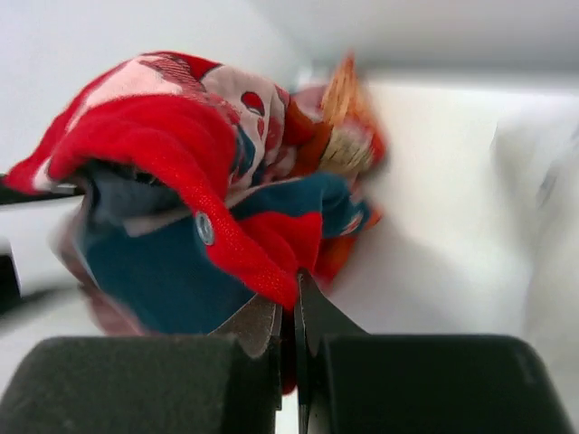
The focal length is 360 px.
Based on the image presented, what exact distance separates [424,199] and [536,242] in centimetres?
13.1

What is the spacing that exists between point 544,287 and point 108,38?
2.359ft

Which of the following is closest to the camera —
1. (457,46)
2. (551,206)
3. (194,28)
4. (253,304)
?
(253,304)

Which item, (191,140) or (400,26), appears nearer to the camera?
(191,140)

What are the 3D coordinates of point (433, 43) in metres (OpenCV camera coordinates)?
(0.203, -0.247, 0.504)

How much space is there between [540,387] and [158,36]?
2.473ft

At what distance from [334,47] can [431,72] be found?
0.214 metres

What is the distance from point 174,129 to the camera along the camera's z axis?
13.5 cm

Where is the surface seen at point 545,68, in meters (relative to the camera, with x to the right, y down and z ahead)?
(0.300, -0.175, 0.416)

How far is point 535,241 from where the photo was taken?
0.335m

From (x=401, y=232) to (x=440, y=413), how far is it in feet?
1.394

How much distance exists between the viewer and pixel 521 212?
0.354 metres

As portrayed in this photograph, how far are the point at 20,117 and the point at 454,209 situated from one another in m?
0.677

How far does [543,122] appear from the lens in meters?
0.380

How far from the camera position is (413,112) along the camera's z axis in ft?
1.673

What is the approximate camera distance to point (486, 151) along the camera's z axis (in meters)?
0.409

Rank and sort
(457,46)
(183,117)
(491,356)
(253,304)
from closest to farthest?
(491,356), (253,304), (183,117), (457,46)

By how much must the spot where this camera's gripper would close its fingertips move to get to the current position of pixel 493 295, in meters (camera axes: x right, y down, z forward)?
(0.195, 0.051, 0.189)

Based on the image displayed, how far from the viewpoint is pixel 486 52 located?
0.460m

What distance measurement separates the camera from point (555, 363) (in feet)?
0.939

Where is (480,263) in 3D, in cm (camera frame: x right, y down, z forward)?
(19.2, 4.7, 35.9)

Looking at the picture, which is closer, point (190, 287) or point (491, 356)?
point (491, 356)

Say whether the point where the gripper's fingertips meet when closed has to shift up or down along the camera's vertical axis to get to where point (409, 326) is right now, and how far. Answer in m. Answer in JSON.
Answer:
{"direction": "down", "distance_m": 0.094}

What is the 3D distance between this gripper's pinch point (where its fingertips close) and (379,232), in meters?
0.328

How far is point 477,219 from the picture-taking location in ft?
1.248

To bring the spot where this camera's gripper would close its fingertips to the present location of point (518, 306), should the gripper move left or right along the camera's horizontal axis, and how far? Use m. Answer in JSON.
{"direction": "right", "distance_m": 0.208}

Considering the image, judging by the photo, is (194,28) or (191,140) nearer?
(191,140)
